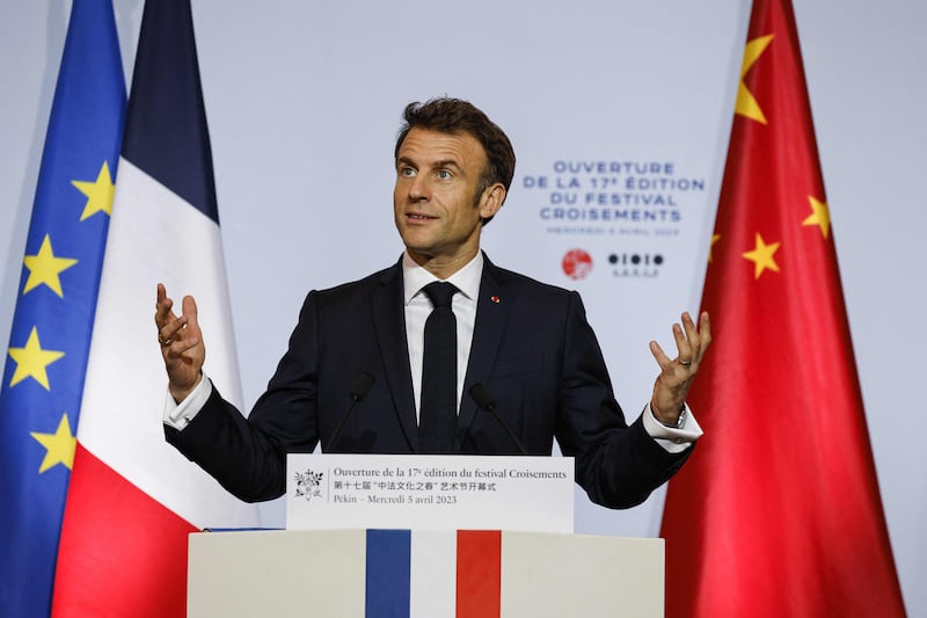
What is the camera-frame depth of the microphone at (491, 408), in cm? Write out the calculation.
Edge pixels: (472, 384), (524, 455)
Actual size across the view ~ 11.6 cm
Size in the image = sqrt((524 - 472)**2 + (455 - 384)**2) = 88 px
Focal length ~ 4140 px
Distance from the camera = focal length * actual size / size in the image = 4140 * 11.6 / 88 = 545.7 cm
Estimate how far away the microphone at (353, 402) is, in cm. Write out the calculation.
Edge pixels: (370, 373), (322, 453)
Actual size across the view ~ 12.3 cm
Size in the image = sqrt((370 - 322)**2 + (453 - 373)**2) = 93 px
Distance from the camera = focal length * actual size / size in the image = 4140 * 12.3 / 93 = 547.5 cm
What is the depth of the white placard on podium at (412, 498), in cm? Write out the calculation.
Edge pixels: (287, 491), (574, 495)
Actual size across the view ~ 36.5 cm
Size in the image = sqrt((574 - 287)**2 + (495 - 491)**2) = 287 px
Distance from the camera = focal length * actual size / size in the image = 4140 * 36.5 / 287 = 526.5 cm
